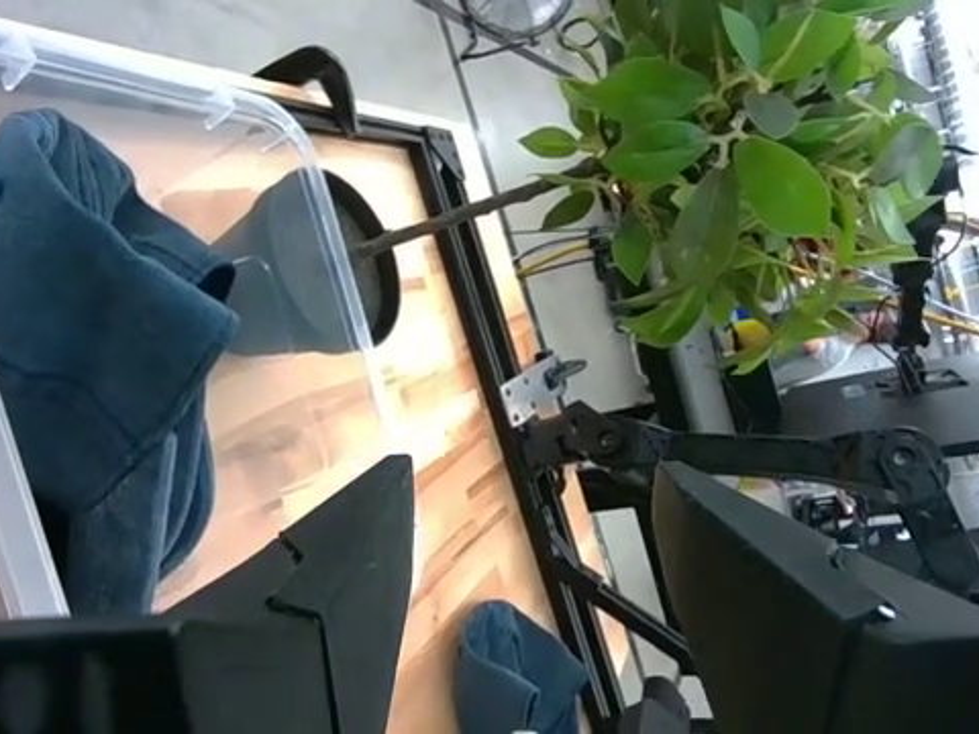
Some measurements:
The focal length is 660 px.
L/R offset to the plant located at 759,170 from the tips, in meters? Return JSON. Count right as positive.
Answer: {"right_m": 0.091}
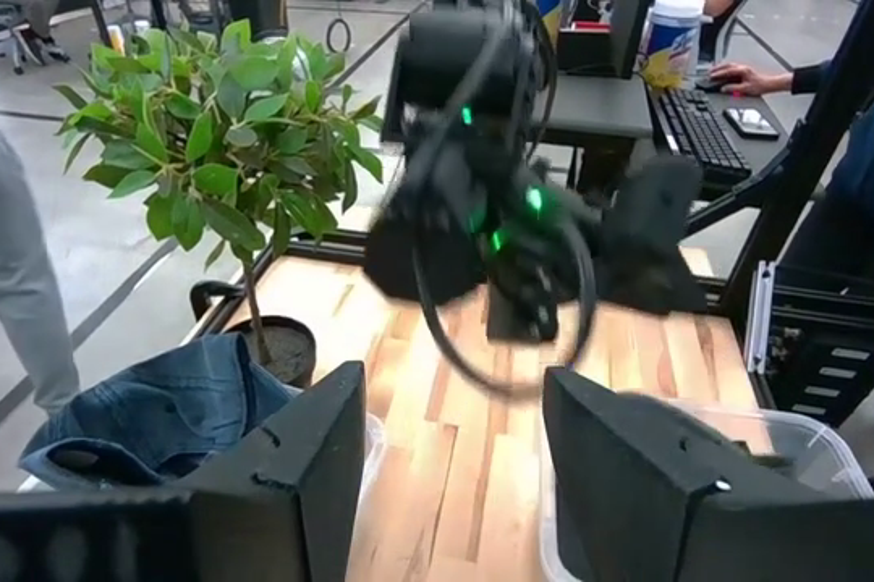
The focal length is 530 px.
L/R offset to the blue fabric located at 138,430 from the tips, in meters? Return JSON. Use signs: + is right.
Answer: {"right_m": -0.252}
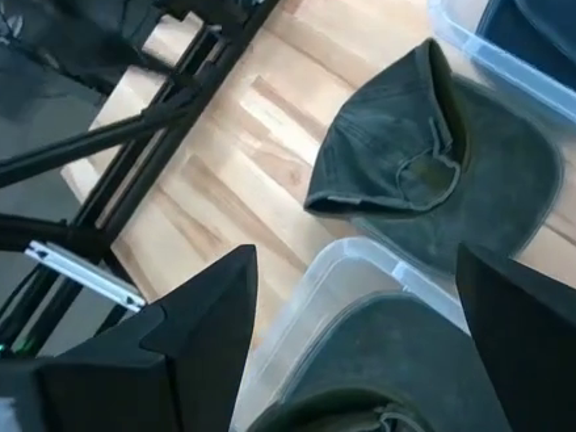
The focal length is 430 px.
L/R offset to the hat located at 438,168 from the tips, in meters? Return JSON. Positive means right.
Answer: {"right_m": 0.098}
